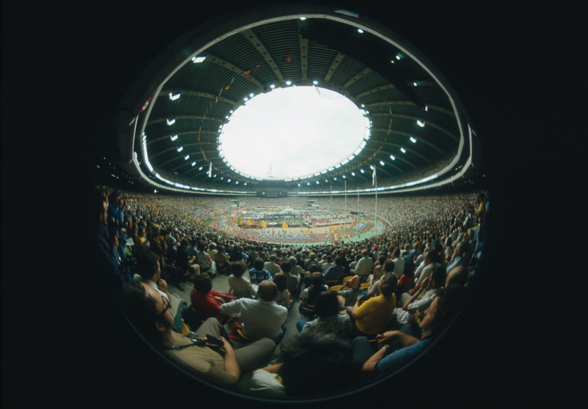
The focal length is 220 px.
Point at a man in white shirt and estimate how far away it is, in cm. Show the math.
Location: (260, 313)
Edge pixels: (223, 304), (283, 324)
Size in the image = √((283 − 223)² + (324 − 304)²) = 63 px
True size ≈ 57.2 cm
Distance = focal length × true size / size in the image = 220 × 57.2 / 63 = 199.7 cm
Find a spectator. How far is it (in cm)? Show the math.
Location: (188, 348)
Edge pixels: (123, 299), (251, 369)
Size in the image = √((251 − 123)² + (369 − 299)²) = 146 px
True size ≈ 108.1 cm
Distance = focal length × true size / size in the image = 220 × 108.1 / 146 = 162.9 cm
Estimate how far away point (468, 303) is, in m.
1.44
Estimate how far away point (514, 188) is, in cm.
135.8
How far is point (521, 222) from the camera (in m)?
1.36
